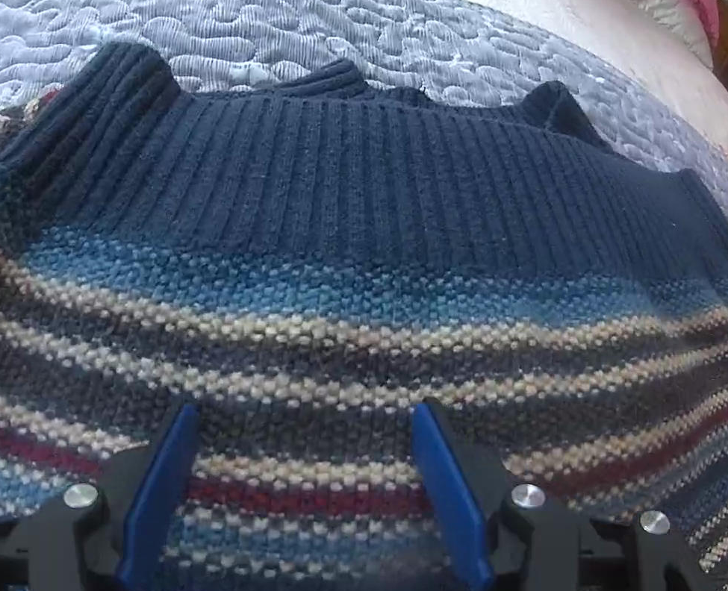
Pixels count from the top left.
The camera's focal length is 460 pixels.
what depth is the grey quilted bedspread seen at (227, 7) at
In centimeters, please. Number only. 21.8
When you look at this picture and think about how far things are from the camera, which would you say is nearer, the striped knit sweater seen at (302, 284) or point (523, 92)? striped knit sweater seen at (302, 284)
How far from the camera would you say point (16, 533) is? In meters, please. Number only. 0.059
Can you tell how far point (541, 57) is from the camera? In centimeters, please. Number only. 28.6
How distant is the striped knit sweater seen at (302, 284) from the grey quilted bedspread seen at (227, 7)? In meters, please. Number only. 0.190
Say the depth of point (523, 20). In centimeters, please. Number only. 31.1
